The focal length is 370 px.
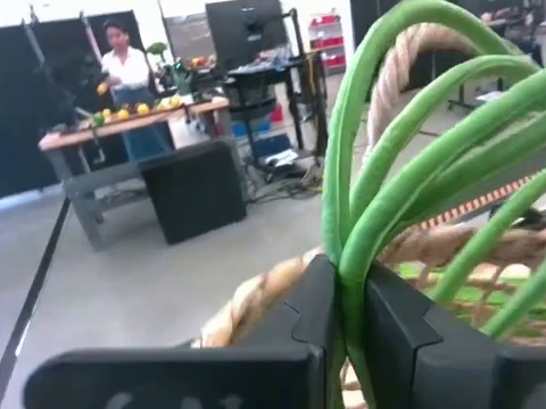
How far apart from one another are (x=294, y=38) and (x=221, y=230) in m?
1.792

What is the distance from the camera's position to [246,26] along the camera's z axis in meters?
3.074

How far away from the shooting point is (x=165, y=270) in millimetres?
2448

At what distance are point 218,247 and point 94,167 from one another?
1080mm

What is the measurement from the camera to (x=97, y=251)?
2.878 metres

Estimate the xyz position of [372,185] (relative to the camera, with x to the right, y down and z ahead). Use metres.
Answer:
(0.027, -0.005, 0.099)

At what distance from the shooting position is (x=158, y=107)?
2.737 meters

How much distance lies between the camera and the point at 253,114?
350.1 cm

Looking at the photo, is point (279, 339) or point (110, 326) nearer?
point (279, 339)

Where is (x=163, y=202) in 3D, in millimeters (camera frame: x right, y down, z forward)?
(-723, -10, 2555)

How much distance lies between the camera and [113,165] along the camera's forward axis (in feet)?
9.232

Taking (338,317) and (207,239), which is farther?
(207,239)

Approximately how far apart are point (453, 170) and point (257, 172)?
3.426m

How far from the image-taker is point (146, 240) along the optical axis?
9.494ft

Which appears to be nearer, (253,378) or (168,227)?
(253,378)

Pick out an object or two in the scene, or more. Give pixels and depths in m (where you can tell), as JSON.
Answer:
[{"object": "green beans", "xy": [338, 244], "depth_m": 0.098}, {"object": "person", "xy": [127, 68]}]

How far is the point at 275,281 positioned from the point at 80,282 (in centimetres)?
272.9

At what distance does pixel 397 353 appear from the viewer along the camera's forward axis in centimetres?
7.0
